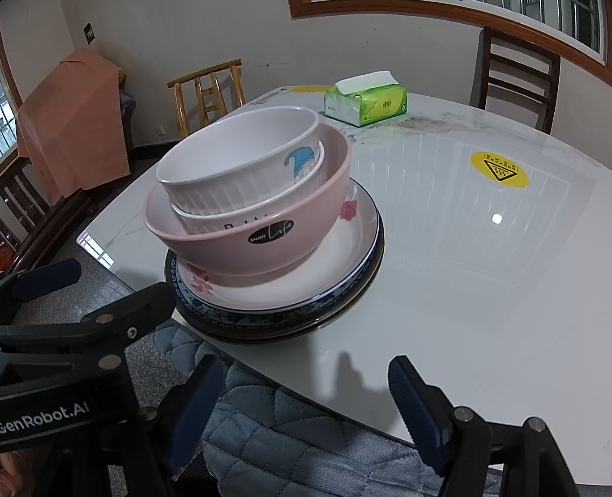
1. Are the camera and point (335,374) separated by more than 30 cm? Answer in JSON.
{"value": false}
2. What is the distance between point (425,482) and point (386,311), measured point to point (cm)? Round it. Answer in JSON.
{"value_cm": 14}
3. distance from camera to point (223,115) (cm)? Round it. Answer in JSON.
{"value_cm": 129}
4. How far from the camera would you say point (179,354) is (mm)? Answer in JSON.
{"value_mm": 309}
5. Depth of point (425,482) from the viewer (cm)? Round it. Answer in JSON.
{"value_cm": 13}
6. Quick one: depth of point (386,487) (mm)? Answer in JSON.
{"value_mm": 131}
